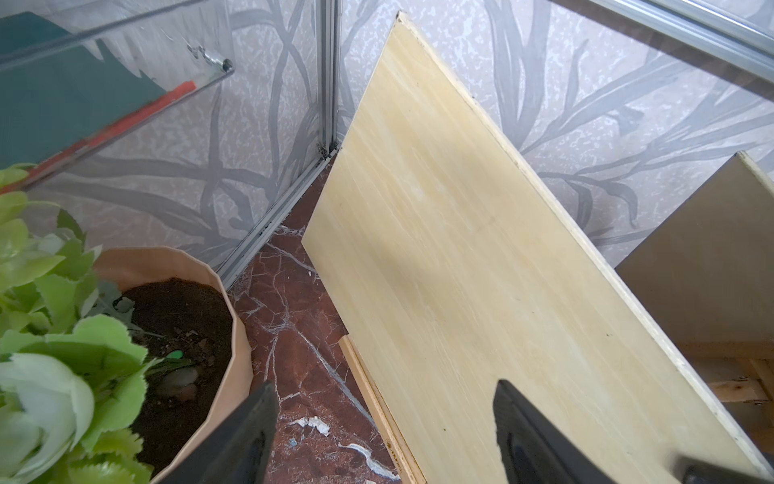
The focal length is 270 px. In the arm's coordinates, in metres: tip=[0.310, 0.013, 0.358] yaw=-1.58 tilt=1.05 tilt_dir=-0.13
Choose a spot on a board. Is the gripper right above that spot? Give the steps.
Board: at (474, 289)
Spot straight below the gripper: (332, 417)
Offset right in the picture: about 0.084 m
Offset up in the picture: about 0.073 m
Picture right, in the arm's axes = (cos(yaw), sin(yaw)) = (cos(-1.58), sin(-1.58)) = (-0.009, -1.000)
Picture up, in the arm's axes = (-sin(yaw), cos(yaw)) = (1.000, -0.009)
Move = offset right * picture right + offset up * picture up = 0.084 * (-0.009, -1.000) + 0.073 * (1.000, -0.009) = (0.072, -0.085) m
New position = tip + move = (0.310, 0.013) + (0.072, -0.085) = (0.382, -0.072) m
Length of the move = sqrt(0.072^2 + (-0.085)^2) = 0.111 m
Lined up (within 0.02 m)? 0.111 >= 0.02, so no
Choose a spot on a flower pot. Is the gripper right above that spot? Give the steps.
Flower pot: at (133, 268)
Spot straight below the gripper: (332, 417)
Offset right in the picture: about -0.225 m
Offset up in the picture: about 0.121 m
Picture right, in the arm's axes = (cos(yaw), sin(yaw)) = (cos(-1.58), sin(-1.58)) = (-0.009, -1.000)
Picture up, in the arm's axes = (-sin(yaw), cos(yaw)) = (1.000, -0.009)
Move = offset right * picture right + offset up * picture up = -0.225 * (-0.009, -1.000) + 0.121 * (1.000, -0.009) = (0.123, 0.224) m
New position = tip + move = (0.310, 0.013) + (0.123, 0.224) = (0.433, 0.237) m
Length of the move = sqrt(0.123^2 + 0.224^2) = 0.256 m
Lined up (within 0.02 m)? 0.256 >= 0.02, so no
